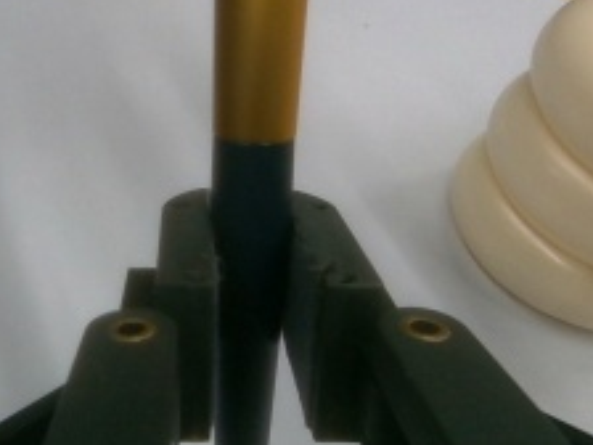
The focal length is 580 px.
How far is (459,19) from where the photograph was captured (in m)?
0.383

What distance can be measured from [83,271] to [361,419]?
0.515ft

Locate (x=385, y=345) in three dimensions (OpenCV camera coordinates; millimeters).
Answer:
(10, 14, 70)

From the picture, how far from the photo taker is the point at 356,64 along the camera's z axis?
32.8 centimetres

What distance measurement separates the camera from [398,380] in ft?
0.215

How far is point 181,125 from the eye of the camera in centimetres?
26.7

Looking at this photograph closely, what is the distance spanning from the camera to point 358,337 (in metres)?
0.076

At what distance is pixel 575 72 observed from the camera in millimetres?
195

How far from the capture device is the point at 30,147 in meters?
0.238

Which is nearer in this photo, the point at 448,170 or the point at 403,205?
the point at 403,205

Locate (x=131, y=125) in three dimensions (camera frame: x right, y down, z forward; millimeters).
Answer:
(-77, -45, 259)

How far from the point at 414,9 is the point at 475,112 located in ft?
0.316

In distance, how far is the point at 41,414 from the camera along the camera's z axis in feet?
0.206

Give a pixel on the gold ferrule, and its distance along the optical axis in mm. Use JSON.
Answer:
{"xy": [266, 11], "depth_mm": 74}

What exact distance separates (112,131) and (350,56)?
0.147 m

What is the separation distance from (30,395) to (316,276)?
0.465ft

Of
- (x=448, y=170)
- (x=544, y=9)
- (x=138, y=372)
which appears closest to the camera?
(x=138, y=372)

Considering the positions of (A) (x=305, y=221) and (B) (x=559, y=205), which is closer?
(A) (x=305, y=221)
